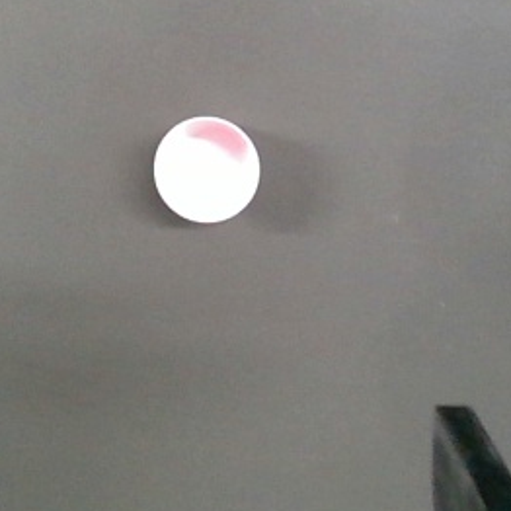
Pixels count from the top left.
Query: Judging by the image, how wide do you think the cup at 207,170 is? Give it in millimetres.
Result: 86
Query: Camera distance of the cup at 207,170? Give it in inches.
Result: 24.5
